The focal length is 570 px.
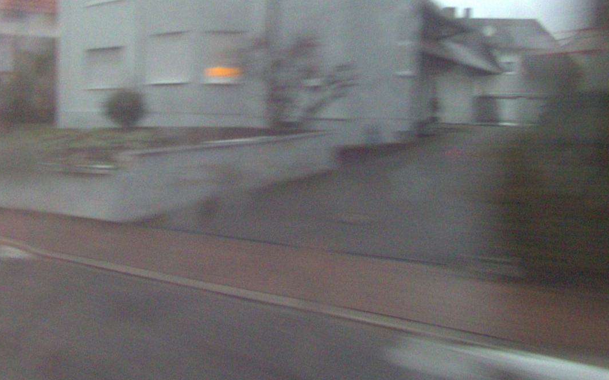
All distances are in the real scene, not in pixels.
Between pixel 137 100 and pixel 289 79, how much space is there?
3431mm

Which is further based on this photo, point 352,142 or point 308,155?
point 352,142

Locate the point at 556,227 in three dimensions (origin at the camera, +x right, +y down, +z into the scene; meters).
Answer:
(2.16, 0.30, 5.45)

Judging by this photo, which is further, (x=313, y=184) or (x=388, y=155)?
(x=388, y=155)

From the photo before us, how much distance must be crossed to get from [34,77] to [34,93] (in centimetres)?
53

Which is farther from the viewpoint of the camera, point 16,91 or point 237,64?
point 16,91

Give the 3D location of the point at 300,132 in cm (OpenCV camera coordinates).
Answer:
(-11, -123, 1264)

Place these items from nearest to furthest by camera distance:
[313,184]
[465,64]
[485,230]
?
[485,230] → [313,184] → [465,64]

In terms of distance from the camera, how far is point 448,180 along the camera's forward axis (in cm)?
1151

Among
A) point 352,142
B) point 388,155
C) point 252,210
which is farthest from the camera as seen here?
point 352,142

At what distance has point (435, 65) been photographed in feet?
78.7

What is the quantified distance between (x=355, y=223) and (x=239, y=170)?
3589 millimetres

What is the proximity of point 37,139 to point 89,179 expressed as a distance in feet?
11.7

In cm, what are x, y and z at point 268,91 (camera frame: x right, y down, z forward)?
(-88, -234, 1388)

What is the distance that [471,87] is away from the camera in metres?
28.5

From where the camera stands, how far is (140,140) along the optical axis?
35.2ft

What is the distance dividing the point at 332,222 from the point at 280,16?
24.4 ft

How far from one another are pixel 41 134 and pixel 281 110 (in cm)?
583

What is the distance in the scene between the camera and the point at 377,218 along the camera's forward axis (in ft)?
27.7

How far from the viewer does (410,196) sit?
10.2 metres

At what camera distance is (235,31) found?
1375 centimetres

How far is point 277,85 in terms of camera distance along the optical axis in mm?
14272

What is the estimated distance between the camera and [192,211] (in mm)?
9414
